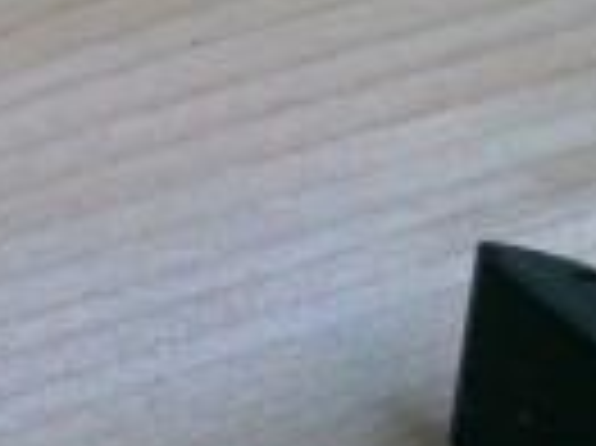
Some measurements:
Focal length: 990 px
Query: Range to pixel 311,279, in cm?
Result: Approx. 12.6 cm.
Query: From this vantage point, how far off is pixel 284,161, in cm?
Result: Approx. 13.4 cm.
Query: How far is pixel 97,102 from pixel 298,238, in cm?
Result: Approx. 3.2 cm.
